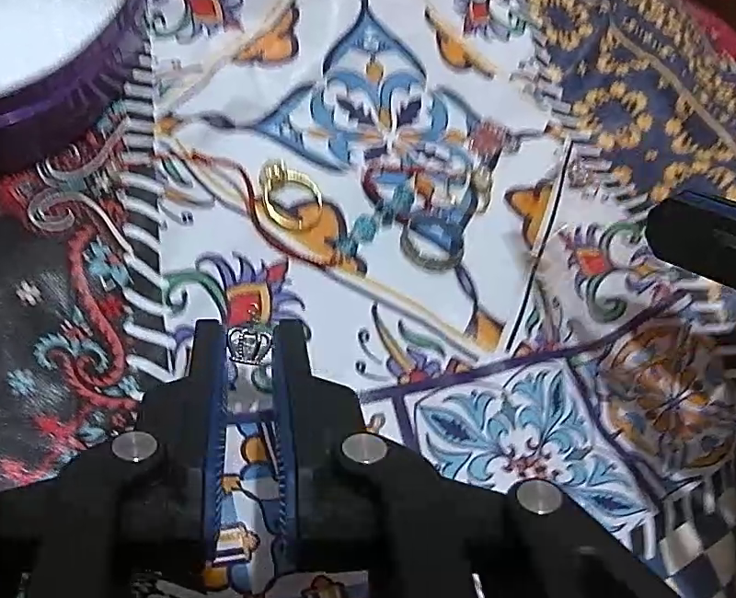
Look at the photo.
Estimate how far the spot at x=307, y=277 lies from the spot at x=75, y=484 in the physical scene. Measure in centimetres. distance from the spot at x=75, y=484 to the spot at x=307, y=277 is roughly 11.0 centimetres
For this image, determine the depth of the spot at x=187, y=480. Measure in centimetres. Relative to the camera, the spot at x=187, y=480 sits at a depth of 7.6 centimetres.
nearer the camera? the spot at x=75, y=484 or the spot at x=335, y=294 Between the spot at x=335, y=294 and the spot at x=75, y=484, the nearer to the camera turns out to be the spot at x=75, y=484.
